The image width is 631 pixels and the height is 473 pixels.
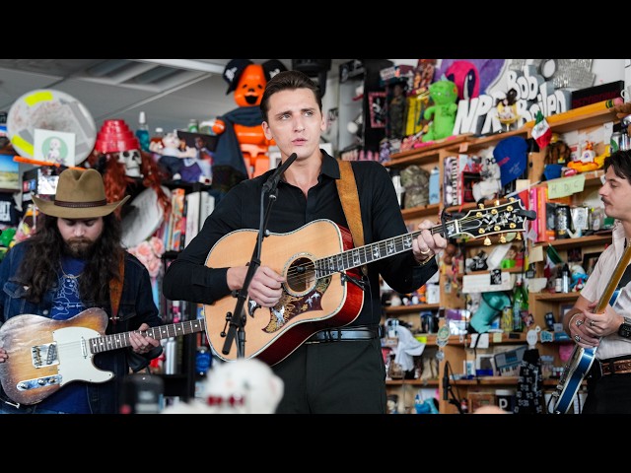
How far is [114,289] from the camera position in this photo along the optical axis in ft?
11.1

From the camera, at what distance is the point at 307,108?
101 inches

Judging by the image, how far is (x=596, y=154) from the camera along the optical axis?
15.7 feet

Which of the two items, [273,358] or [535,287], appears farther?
[535,287]

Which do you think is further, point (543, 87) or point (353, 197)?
point (543, 87)

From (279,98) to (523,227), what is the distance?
0.83 m

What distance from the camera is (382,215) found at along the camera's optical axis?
2.54 m

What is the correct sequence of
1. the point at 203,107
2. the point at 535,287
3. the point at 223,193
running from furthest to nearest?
the point at 203,107 > the point at 223,193 > the point at 535,287

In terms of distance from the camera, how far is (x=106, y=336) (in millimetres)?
3350

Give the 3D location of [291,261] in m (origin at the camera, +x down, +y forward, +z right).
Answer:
(0.08, 2.62, -0.07)

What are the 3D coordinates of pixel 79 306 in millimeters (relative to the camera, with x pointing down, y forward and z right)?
(276, 3352, -924)

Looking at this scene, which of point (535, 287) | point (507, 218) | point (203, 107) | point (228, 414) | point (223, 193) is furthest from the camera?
point (203, 107)

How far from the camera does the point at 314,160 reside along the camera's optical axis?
263 cm

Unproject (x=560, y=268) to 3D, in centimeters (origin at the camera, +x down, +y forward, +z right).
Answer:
(18, 481, 138)

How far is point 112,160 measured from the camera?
548 cm

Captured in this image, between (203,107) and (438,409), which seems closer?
(438,409)

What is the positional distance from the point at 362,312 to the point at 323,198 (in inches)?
15.6

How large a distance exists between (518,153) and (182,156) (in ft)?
7.40

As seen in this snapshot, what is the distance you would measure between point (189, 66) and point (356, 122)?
1.44 m

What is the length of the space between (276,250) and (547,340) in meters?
2.55

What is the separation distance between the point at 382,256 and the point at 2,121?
3.96 metres

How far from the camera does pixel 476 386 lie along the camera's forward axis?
5.40 m

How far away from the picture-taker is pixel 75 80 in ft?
24.6
